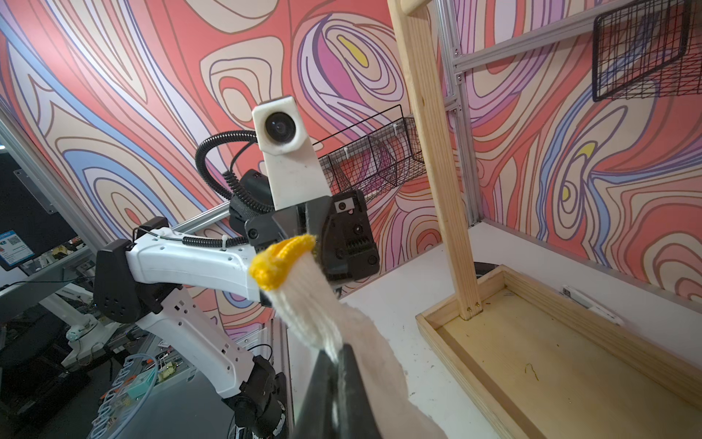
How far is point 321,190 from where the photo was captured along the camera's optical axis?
8.45 inches

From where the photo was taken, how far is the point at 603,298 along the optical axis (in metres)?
0.47

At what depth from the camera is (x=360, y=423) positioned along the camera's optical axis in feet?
0.19

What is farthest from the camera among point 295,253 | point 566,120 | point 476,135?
point 476,135

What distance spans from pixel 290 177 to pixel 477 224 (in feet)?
2.57

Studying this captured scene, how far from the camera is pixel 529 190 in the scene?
0.65 metres

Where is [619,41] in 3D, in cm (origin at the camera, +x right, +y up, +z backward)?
(45.3, 26.6, -39.6)

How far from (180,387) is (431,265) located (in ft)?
2.57

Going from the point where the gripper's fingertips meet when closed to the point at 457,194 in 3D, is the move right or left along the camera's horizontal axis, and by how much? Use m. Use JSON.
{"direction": "right", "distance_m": 0.212}

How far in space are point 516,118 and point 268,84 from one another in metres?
0.62

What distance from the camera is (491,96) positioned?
649 millimetres

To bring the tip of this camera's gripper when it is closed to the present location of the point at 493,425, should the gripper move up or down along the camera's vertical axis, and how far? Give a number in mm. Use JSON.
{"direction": "down", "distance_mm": 239}

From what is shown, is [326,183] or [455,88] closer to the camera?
[326,183]

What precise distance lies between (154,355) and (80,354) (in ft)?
1.26

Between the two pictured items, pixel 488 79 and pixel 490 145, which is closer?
pixel 488 79

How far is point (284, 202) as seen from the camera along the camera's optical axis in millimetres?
212

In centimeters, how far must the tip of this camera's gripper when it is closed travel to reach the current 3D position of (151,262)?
32.9

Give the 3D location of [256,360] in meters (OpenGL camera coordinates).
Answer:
(-0.158, -0.251, -0.470)

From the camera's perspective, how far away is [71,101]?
20.65 inches

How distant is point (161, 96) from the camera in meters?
0.56

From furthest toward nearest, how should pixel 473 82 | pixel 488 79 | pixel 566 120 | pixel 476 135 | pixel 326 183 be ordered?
pixel 476 135 → pixel 473 82 → pixel 488 79 → pixel 566 120 → pixel 326 183

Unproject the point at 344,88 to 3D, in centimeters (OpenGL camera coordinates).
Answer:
(1.3, 32.2, -65.2)

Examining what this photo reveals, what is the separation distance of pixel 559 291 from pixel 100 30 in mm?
1072

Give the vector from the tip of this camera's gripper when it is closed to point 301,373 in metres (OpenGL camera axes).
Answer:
(-0.090, -0.293, -0.491)

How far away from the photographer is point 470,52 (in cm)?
64.8

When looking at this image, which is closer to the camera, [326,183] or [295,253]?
[295,253]

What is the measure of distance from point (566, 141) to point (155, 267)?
0.79 metres
